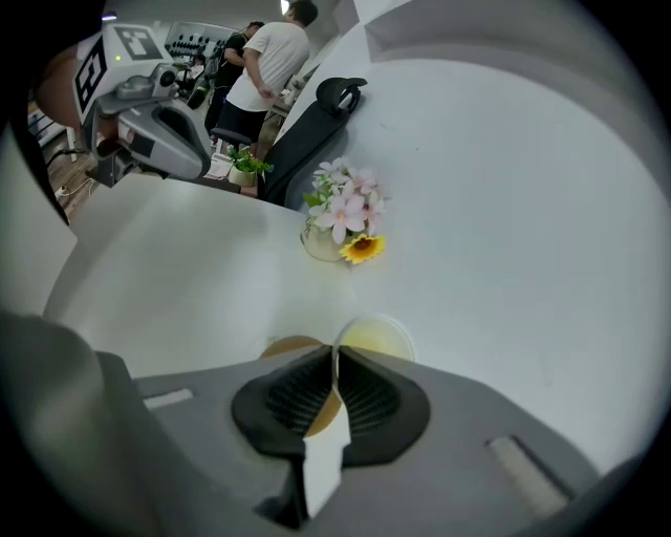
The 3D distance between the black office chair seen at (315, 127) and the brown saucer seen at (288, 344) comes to 68.9 centimeters.
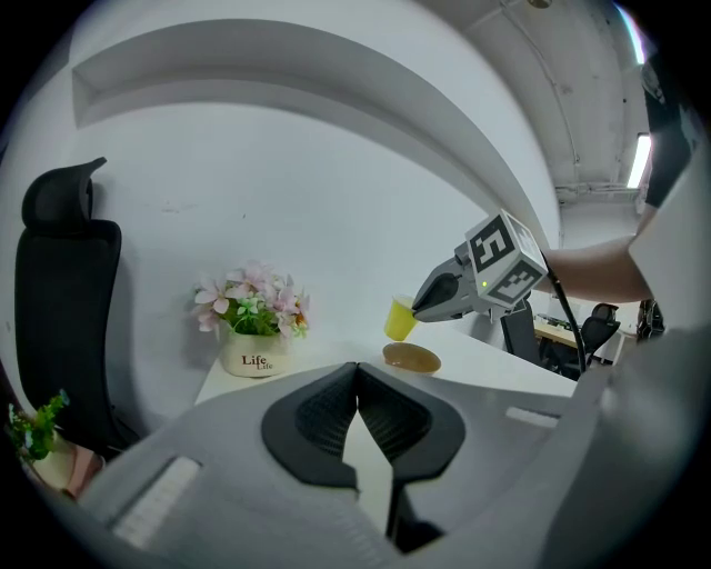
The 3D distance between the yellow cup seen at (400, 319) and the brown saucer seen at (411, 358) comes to 10.0 centimeters.
